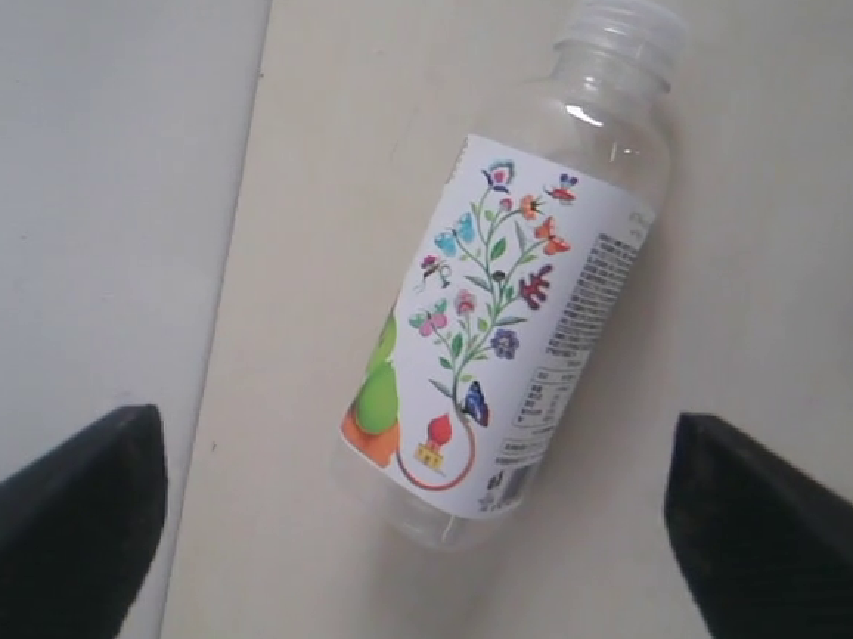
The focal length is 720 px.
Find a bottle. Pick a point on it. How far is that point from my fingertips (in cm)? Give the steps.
Where the fingertips would meet: at (427, 463), depth ≈ 12.0 cm
Bottle: at (557, 185), depth ≈ 21.1 cm
Ahead = object depth − fingertip depth = 21.1 − 12.0 = 9.1 cm
Right of the fingertips ≈ 3.9 cm
Down from the fingertips ≈ -5.6 cm
Straight-line distance = √(ahead² + right² + down²) = √(9.1² + 3.9² + (-5.6)²) = 11.4 cm
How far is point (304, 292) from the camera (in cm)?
33.2
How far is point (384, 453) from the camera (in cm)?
22.7
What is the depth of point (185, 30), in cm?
32.3
